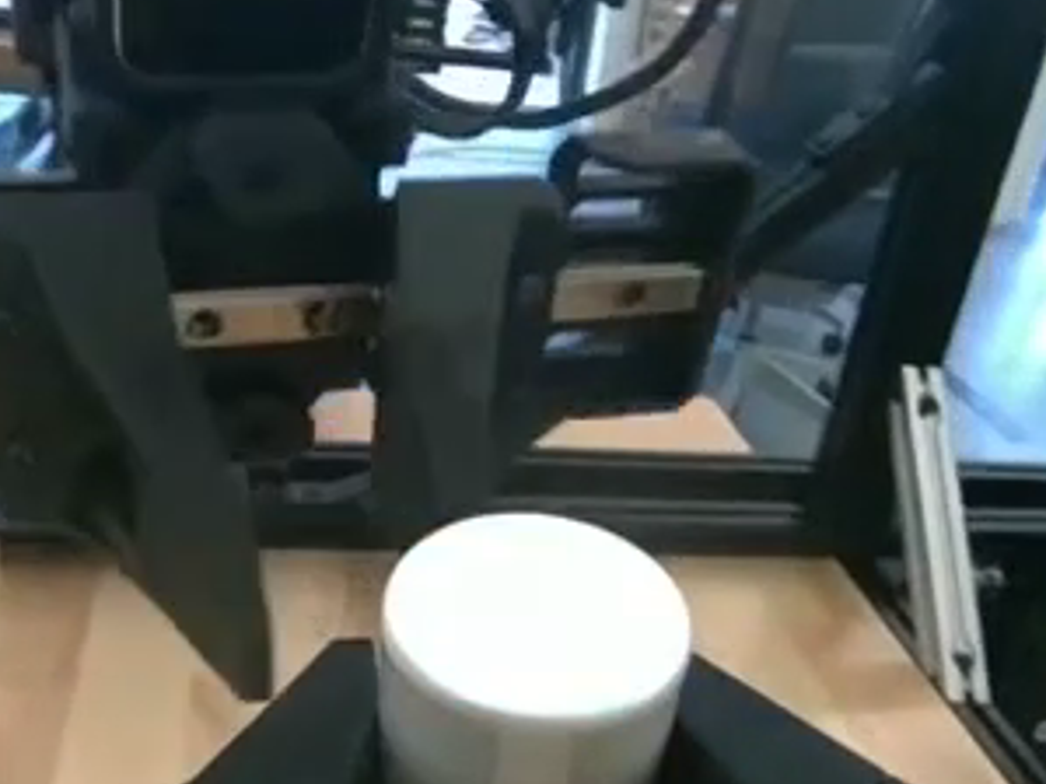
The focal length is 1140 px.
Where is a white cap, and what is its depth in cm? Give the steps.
Pixel: (533, 614)
Endpoints: (379, 707), (673, 707)
Apparent span = 673 − 379 = 294 px
Physical span ≈ 2.1 cm
Distance from the camera = focal length × physical span ÷ apparent span = 1140 × 2.1 ÷ 294 = 8.1 cm
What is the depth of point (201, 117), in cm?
19.3
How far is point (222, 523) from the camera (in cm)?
14.6
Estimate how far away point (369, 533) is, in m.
0.542
